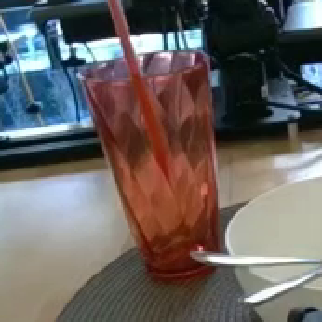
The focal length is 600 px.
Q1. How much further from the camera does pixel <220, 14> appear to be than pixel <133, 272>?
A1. 20.8cm.

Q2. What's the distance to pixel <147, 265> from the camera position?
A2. 47.3cm.

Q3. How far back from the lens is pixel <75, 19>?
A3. 109.6cm.

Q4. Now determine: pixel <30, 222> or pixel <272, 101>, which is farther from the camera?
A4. Pixel <272, 101>.

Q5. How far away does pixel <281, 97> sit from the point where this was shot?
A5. 77.8cm.

